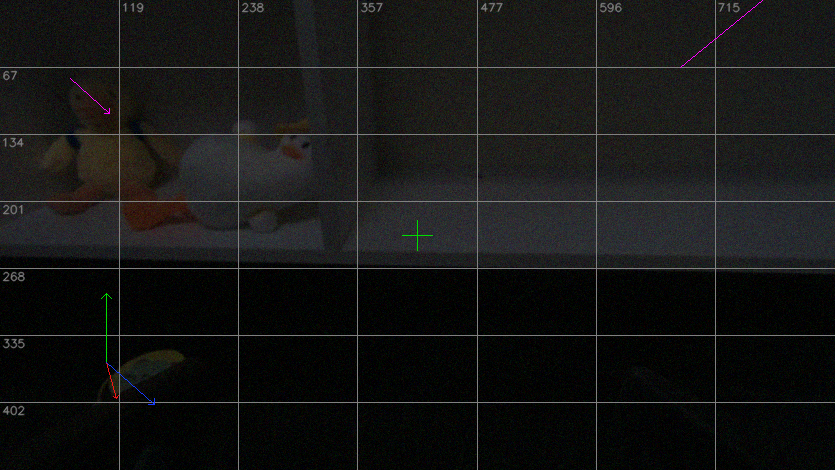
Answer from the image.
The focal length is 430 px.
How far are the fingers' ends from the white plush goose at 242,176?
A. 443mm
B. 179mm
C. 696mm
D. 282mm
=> D
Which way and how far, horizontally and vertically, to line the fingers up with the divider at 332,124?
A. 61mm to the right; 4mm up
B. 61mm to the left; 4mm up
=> B
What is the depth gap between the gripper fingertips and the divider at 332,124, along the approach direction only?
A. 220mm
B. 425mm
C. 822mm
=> A
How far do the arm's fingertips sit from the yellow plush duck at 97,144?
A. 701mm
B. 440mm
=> B
